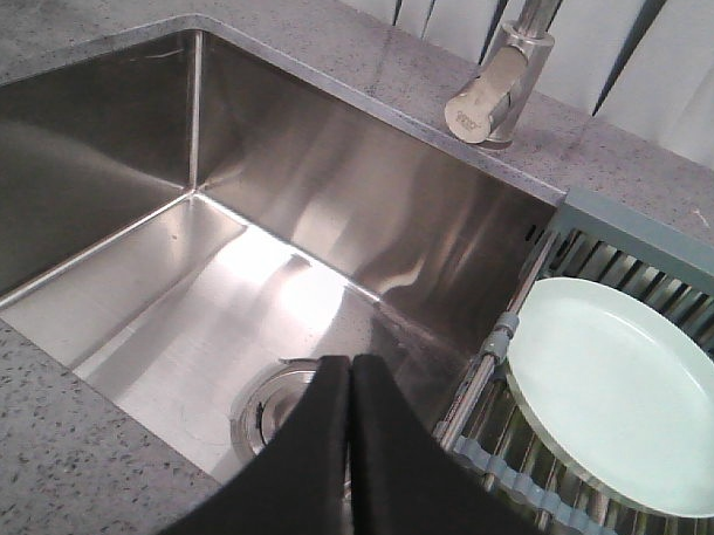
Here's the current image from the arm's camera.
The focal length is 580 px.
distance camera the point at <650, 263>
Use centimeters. 44.6 cm, roughly.
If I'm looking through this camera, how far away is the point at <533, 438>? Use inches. It's roughly 14.5 in from the lens.
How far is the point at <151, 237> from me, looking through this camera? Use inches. Close to 23.9 in.
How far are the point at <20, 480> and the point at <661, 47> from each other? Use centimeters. Roughly 57.5 cm.
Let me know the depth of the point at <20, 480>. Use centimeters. Its depth is about 21.7 cm.
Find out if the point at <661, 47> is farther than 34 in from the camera Nope
